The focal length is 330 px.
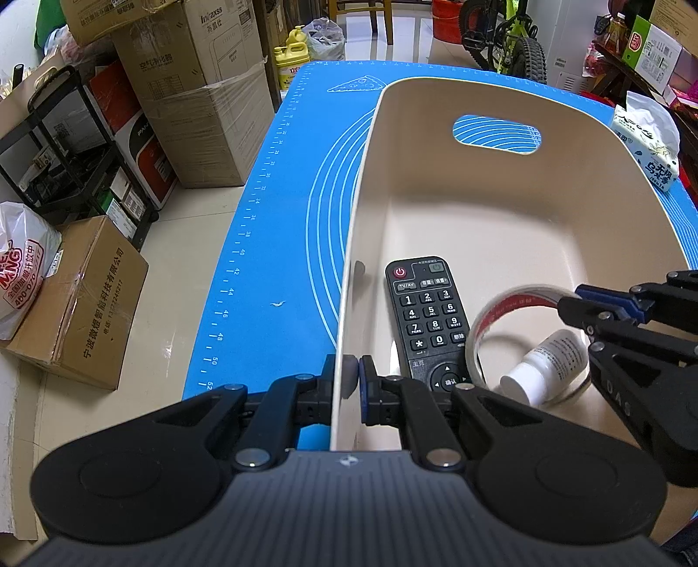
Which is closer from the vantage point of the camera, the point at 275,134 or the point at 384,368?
the point at 384,368

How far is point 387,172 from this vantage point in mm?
238

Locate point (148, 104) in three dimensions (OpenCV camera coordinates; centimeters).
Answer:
(-56.7, -50.6, 67.2)

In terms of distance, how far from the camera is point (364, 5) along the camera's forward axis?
1514 mm

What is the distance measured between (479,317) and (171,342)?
75.0cm

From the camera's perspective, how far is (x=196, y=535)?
3.6 cm

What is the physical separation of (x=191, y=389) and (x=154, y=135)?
3.101 feet

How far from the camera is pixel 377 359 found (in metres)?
0.21

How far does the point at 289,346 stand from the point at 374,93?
0.36m

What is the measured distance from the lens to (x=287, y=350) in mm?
228

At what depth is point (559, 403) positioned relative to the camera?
0.580ft

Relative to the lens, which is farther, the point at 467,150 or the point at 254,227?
the point at 254,227

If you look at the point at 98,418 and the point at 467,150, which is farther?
the point at 98,418

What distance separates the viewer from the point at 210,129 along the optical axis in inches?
30.14

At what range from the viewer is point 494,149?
0.801 ft

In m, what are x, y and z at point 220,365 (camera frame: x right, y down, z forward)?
(-0.097, 0.059, 0.223)

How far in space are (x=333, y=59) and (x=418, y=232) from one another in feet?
5.09

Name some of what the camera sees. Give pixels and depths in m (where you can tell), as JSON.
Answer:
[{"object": "blue ruled mat", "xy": [262, 244], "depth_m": 0.274}, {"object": "white plastic bag", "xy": [20, 271]}, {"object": "black rectangular remote control", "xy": [426, 323], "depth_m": 0.212}]
